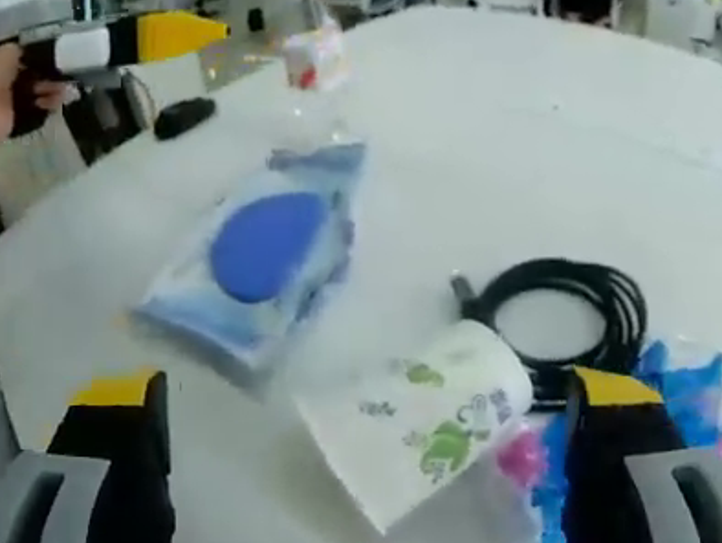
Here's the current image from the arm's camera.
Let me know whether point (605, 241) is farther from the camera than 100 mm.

yep

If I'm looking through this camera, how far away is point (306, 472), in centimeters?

It's roughly 17.3 cm from the lens.

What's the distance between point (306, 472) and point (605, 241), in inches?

Somewhere around 9.7 in.

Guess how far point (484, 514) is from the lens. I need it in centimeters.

Close to 14.8 cm.

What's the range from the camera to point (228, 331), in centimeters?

Its depth is about 21.9 cm.

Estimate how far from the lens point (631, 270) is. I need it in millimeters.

Maybe 225 mm.

